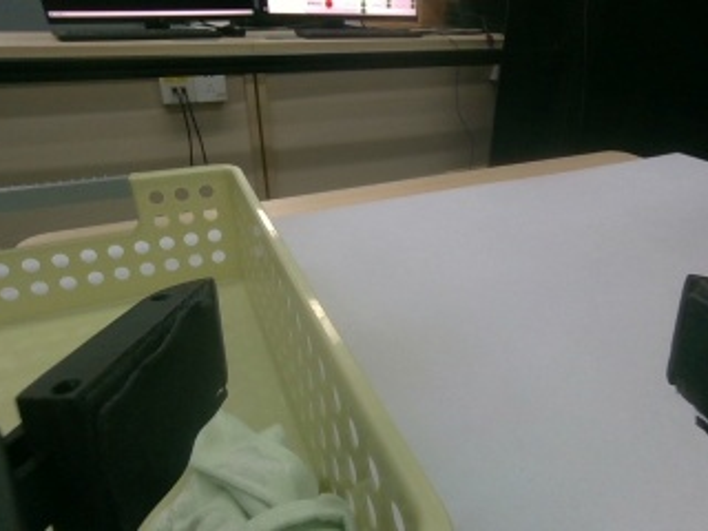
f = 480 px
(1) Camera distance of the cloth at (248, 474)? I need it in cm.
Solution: 14.7 centimeters.
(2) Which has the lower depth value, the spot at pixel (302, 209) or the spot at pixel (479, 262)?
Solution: The spot at pixel (479, 262).
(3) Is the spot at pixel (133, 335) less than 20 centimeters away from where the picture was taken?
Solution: Yes.
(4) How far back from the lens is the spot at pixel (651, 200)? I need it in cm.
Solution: 49.0 centimeters.
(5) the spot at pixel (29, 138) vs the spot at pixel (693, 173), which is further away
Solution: The spot at pixel (29, 138).
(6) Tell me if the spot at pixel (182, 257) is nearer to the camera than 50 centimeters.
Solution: Yes.
